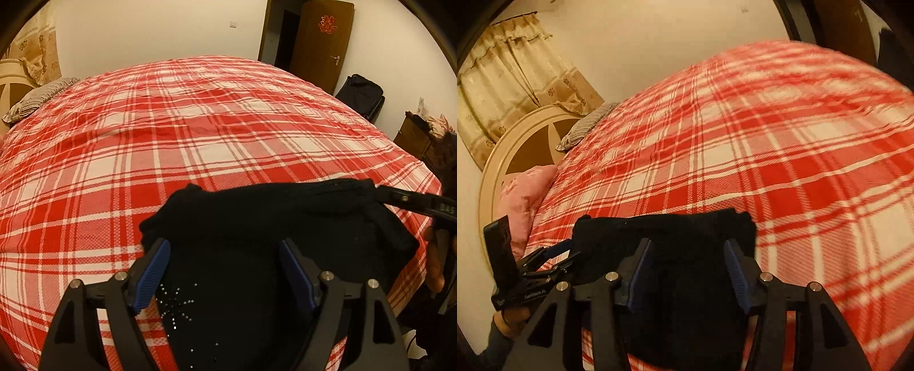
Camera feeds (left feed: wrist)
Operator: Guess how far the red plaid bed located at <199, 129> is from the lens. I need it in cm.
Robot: The red plaid bed located at <199, 129> sits about 28.4 cm away.
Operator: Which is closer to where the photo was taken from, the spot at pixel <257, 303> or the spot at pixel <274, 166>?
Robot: The spot at pixel <257, 303> is nearer the lens.
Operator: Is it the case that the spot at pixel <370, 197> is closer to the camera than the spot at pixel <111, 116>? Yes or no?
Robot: yes
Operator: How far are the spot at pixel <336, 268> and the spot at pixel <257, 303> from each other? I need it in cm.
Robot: Around 7.5 cm.
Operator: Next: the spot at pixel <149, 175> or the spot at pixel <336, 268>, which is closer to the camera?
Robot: The nearer one is the spot at pixel <336, 268>.
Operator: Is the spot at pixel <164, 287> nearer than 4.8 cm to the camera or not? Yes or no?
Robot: no
